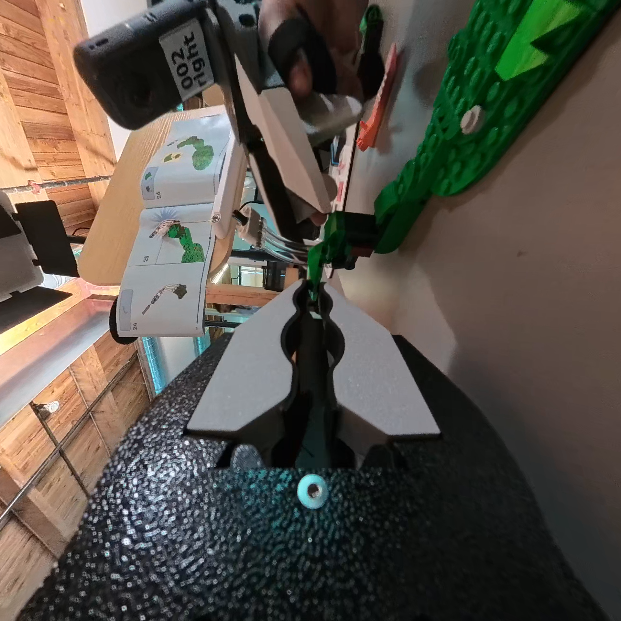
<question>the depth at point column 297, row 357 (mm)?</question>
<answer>389 millimeters</answer>
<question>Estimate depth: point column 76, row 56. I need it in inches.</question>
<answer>5.9 inches</answer>
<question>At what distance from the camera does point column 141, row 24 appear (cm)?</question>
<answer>15.5 centimeters</answer>
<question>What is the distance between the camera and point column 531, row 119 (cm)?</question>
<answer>7.6 centimeters</answer>
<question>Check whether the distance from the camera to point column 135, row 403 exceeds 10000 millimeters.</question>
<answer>No</answer>
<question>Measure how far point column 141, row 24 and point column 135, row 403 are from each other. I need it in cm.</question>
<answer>600.8 centimeters</answer>
